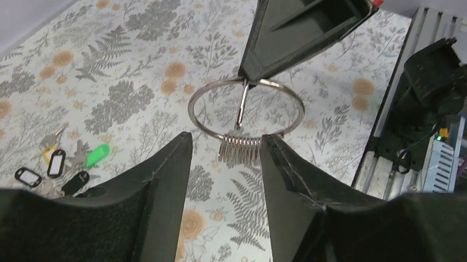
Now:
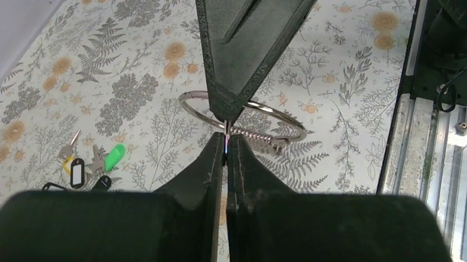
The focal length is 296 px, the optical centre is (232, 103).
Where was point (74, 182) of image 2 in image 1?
[51, 172]
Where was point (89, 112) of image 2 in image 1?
[80, 108]
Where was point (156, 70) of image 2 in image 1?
[154, 83]
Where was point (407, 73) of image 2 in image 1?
[375, 134]
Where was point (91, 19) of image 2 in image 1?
[101, 23]
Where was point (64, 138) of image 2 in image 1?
[49, 128]
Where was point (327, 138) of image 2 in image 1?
hidden
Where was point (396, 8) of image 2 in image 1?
[374, 78]
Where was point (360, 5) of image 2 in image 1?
[345, 68]
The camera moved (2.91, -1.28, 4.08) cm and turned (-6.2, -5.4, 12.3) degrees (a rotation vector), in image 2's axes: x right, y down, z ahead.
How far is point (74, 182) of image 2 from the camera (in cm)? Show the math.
Same point in image 1: (51, 172)
Lens distortion: small
Without the rotation = (51, 172) rotated by (6.2, 5.4, -12.3) degrees = (105, 168)
Disparity in x = 105 − 74 = 31 px
Pixels from centre = 105 − 232 = -127 px
Depth = (focal length × move right − pixels from centre × move ahead) ÷ disparity = (296 × 2.91 − (-127) × 4.08) ÷ 31 = (861.36 − (-518.16)) ÷ 31 = 1379.52 ÷ 31 = 44.5 cm
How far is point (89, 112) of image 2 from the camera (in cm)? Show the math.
Same point in image 1: (80, 108)
Lens distortion: small
Without the rotation = (80, 108) rotated by (6.2, 5.4, -12.3) degrees = (115, 105)
Disparity in x = 115 − 89 = 26 px
Pixels from centre = 115 − 232 = -117 px
Depth = (focal length × move right − pixels from centre × move ahead) ÷ disparity = (296 × 2.91 − (-117) × 4.08) ÷ 26 = (861.36 − (-477.36)) ÷ 26 = 1338.72 ÷ 26 = 51.5 cm
